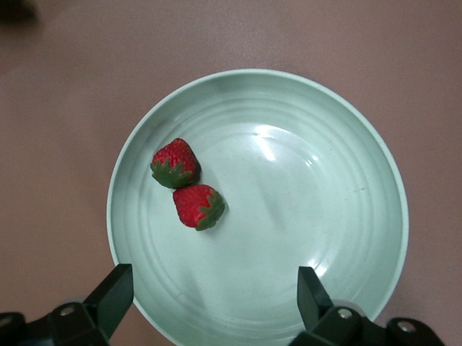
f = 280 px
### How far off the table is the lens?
The lens's height over the table is 207 mm.

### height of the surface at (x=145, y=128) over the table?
Relative to the table, the height of the surface at (x=145, y=128) is 24 mm.

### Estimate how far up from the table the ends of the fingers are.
The fingertips are 49 mm off the table.

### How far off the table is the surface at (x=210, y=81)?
The surface at (x=210, y=81) is 25 mm above the table.

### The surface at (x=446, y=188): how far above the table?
The surface at (x=446, y=188) is 0 mm above the table.

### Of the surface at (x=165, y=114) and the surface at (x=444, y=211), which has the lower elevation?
Of the surface at (x=165, y=114) and the surface at (x=444, y=211), the surface at (x=444, y=211) is lower.

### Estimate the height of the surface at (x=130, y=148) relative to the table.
Measured up from the table, the surface at (x=130, y=148) is at 25 mm.

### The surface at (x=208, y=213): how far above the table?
Measured up from the table, the surface at (x=208, y=213) is at 28 mm.

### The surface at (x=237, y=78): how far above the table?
Relative to the table, the height of the surface at (x=237, y=78) is 23 mm.

